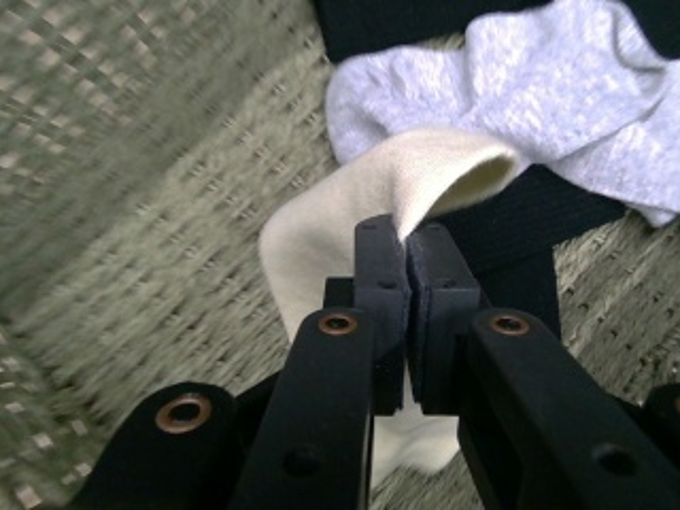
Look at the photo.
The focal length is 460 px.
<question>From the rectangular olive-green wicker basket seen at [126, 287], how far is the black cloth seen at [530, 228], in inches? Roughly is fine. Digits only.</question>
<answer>7</answer>
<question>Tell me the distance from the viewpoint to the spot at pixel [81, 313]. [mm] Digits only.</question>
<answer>206</answer>
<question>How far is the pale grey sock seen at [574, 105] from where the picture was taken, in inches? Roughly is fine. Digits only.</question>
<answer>7</answer>
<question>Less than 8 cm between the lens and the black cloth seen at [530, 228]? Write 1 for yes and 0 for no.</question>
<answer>0</answer>
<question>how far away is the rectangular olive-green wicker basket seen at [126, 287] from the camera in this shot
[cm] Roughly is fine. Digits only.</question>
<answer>21</answer>
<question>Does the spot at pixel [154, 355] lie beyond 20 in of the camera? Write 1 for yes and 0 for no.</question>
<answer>0</answer>
